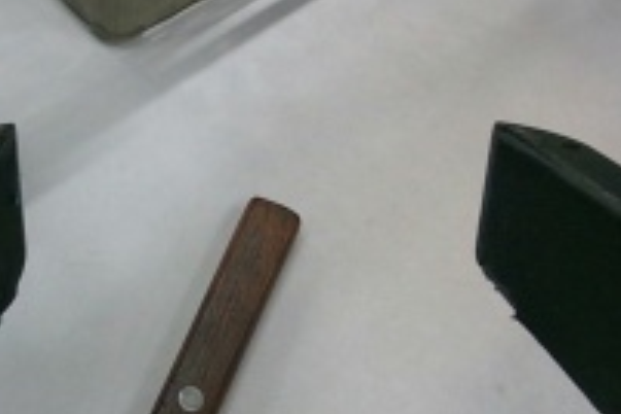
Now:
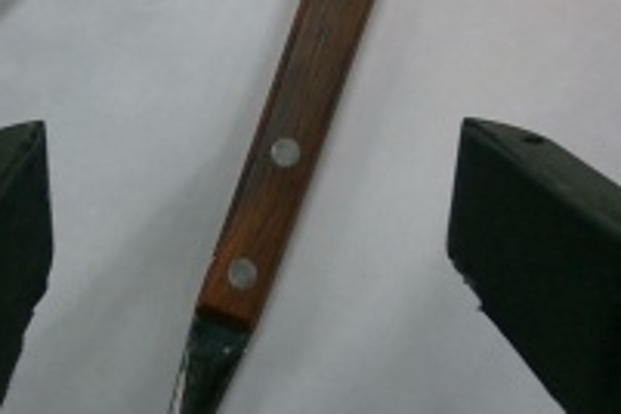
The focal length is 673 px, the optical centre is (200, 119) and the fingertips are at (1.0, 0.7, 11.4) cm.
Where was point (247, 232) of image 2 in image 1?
out of view
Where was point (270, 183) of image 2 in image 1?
out of view
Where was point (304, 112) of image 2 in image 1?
[211, 364]
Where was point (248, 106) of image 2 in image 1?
[162, 356]
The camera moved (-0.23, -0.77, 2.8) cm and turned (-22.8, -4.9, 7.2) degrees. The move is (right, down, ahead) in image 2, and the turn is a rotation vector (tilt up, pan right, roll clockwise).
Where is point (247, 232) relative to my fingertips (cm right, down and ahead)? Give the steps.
Same point in image 1: out of view, so can't triangulate
Depth by eye ≈ 13.8 cm
Right of the camera = (x - centre x) × depth / focal length = (247 - 200) × 13.8 / 673 = 1.0 cm
Down from the camera = (y - centre y) × depth / focal length = (232 - 119) × 13.8 / 673 = 2.3 cm
Offset = (right, down, depth) - fingertips = (1.0, 2.3, 13.8) - (1.0, 0.7, 11.4) = (0.0, 1.6, 2.4) cm
Between the fingers? no
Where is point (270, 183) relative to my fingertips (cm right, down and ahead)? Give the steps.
Same point in image 1: out of view, so can't triangulate
Depth by eye ≈ 14.0 cm
Right of the camera = (x - centre x) × depth / focal length = (270 - 200) × 14.0 / 673 = 1.5 cm
Down from the camera = (y - centre y) × depth / focal length = (183 - 119) × 14.0 / 673 = 1.3 cm
Offset = (right, down, depth) - fingertips = (1.5, 1.3, 14.0) - (1.0, 0.7, 11.4) = (0.5, 0.6, 2.6) cm
Between the fingers? no
